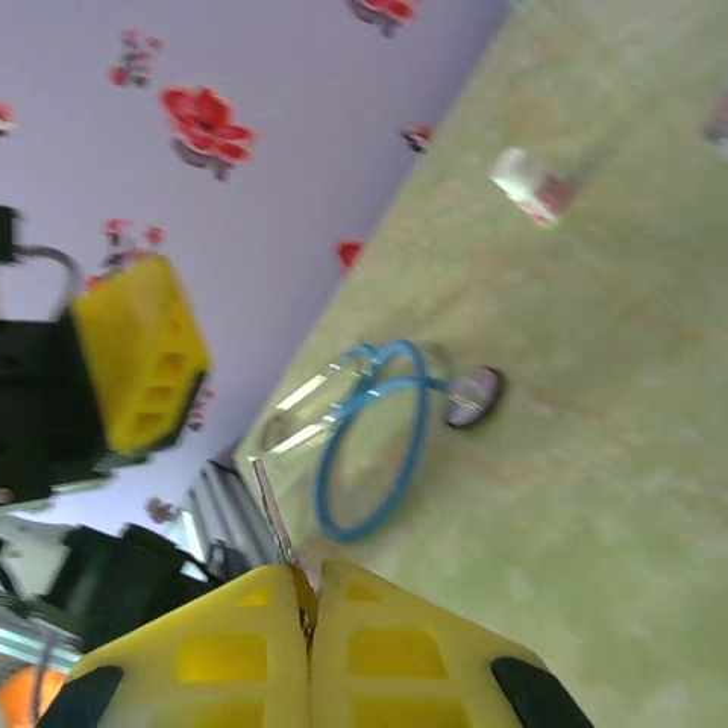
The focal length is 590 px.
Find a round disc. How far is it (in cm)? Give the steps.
Pixel: (475, 393)
Edges: (446, 422), (497, 371)
Apparent size = sqrt((497 - 446)^2 + (422 - 371)^2) = 72 px
Real size: about 4.5 cm
Depth = focal length * real size / apparent size = 590 * 4.5 / 72 = 36.9 cm
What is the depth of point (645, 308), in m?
0.300
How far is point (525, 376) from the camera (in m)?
0.350
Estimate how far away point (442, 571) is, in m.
0.326
